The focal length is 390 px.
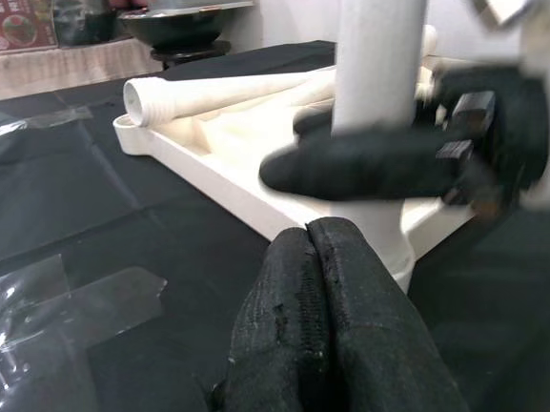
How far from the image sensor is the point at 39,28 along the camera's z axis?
3.890ft

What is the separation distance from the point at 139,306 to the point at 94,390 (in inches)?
2.15

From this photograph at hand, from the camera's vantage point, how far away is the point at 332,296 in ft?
0.220

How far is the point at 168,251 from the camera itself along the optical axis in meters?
0.284

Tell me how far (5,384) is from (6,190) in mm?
251

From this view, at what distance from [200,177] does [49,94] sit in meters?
0.528

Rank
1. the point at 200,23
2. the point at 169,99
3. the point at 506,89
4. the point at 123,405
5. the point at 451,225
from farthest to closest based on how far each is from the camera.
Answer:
the point at 200,23 → the point at 169,99 → the point at 451,225 → the point at 123,405 → the point at 506,89

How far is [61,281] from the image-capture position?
0.868ft

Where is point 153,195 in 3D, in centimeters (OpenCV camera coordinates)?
(-11.1, -1.0, 35.7)

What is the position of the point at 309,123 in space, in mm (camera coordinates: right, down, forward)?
(17, -40, 185)

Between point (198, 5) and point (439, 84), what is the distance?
3.603 feet

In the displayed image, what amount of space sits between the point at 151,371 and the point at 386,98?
0.566 ft

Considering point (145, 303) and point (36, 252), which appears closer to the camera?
point (145, 303)

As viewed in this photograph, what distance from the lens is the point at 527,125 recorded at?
12.3 cm

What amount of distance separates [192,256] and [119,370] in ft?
0.304

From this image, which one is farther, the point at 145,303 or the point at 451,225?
the point at 451,225

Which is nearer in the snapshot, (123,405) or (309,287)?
(309,287)

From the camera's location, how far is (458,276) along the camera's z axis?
0.244 m

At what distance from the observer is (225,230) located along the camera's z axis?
30.3 centimetres

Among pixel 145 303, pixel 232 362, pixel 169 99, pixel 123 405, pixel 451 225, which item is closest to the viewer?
pixel 232 362

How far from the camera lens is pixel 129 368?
7.95 inches

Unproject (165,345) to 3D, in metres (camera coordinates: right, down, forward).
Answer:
(-0.059, 0.076, 0.213)

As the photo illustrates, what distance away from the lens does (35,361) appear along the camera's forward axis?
0.691ft
